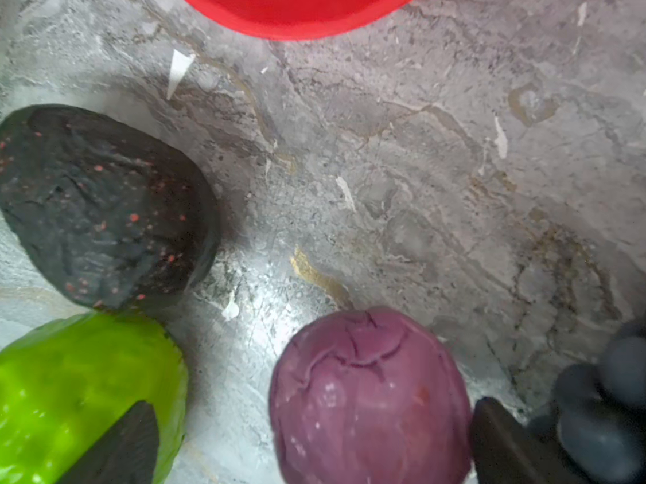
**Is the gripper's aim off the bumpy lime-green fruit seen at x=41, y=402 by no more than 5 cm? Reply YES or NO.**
NO

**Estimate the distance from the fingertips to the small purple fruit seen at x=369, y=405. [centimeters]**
~1.7 cm

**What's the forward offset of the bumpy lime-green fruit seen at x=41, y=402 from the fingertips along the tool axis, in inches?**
~0.5 in

